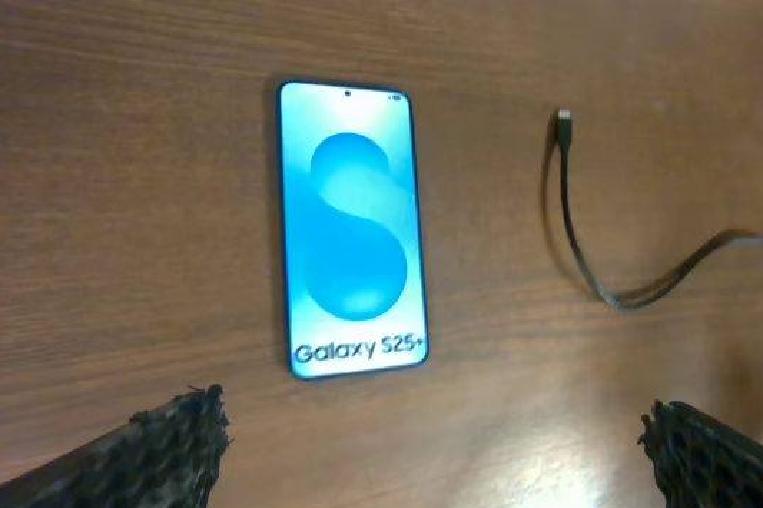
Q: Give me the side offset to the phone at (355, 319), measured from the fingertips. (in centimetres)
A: 4.7 left
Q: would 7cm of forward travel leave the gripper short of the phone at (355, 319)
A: Yes.
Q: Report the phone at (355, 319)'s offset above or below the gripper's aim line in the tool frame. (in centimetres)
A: 6.5 down
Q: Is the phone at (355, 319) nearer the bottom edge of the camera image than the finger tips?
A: No.
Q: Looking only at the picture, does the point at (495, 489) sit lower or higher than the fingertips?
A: Lower.
